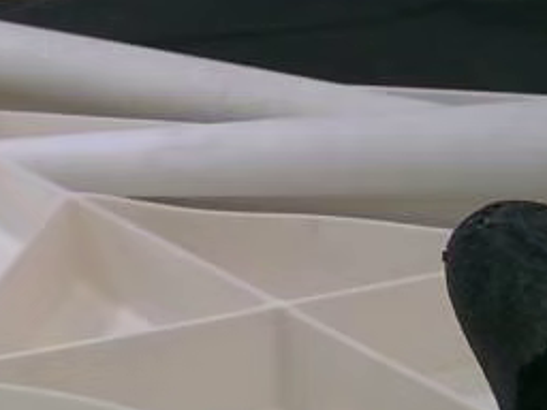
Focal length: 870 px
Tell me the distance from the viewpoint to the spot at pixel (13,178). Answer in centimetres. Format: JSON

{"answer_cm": 31.9}

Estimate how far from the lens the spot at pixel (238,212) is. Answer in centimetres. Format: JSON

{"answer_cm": 30.2}

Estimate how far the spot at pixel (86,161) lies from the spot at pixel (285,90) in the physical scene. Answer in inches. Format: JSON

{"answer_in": 3.2}

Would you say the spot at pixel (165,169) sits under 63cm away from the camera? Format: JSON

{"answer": true}

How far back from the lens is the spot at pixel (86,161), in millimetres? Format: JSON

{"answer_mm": 320}

